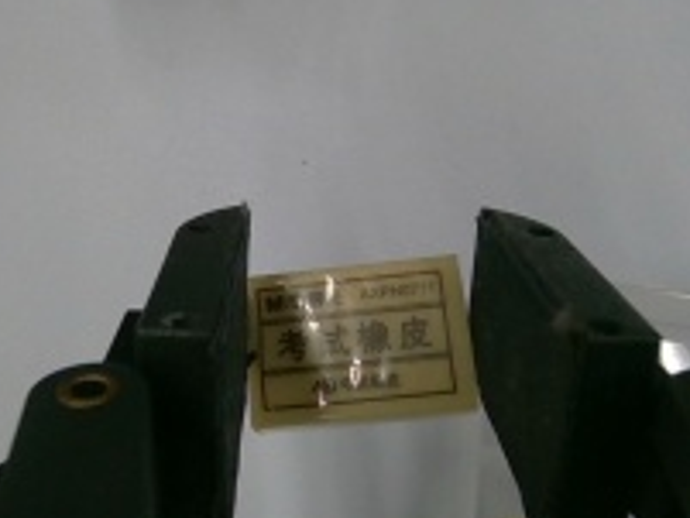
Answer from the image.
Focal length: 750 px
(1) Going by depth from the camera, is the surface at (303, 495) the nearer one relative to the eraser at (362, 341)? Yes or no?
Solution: No.
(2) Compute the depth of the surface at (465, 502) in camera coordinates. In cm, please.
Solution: 17.8 centimetres.
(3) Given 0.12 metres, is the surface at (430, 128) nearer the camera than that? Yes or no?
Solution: No.
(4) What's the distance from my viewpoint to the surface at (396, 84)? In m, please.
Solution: 0.216 metres.
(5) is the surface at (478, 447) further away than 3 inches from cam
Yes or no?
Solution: Yes.
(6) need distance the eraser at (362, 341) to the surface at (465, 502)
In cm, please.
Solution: 9.4 centimetres.
